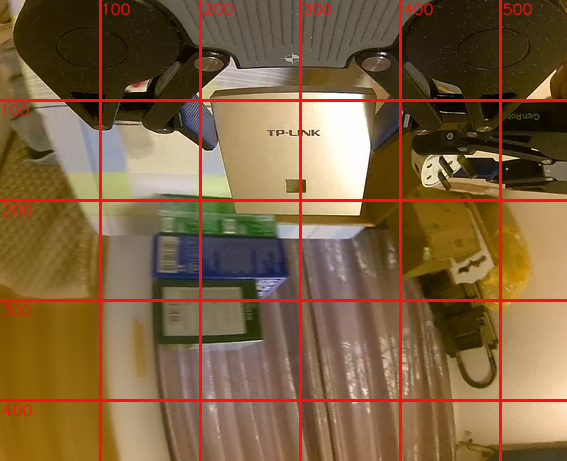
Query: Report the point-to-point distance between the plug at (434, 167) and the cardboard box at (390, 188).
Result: 31.6 cm
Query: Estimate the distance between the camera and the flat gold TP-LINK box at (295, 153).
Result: 14.1 cm
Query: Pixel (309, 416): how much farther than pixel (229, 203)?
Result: 70.9 cm
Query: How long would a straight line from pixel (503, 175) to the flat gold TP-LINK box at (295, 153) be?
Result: 19.3 cm
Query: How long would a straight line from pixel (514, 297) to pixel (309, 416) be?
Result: 137.8 cm
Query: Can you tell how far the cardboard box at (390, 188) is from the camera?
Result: 51.4 cm
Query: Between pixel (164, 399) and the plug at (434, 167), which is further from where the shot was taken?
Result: pixel (164, 399)
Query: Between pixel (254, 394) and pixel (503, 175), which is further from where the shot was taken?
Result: pixel (254, 394)
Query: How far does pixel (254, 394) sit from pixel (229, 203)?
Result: 119.0 cm
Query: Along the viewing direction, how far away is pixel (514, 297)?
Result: 125.4 cm
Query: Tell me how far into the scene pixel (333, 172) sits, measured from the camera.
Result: 14.7 cm
